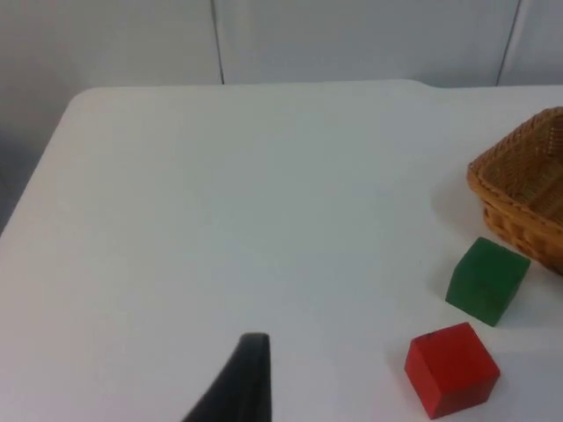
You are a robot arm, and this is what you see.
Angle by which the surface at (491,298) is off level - 89°
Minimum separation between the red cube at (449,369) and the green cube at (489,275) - 45 millimeters
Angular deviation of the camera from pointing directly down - 46°
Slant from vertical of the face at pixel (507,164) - 15°
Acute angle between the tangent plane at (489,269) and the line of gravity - 88°
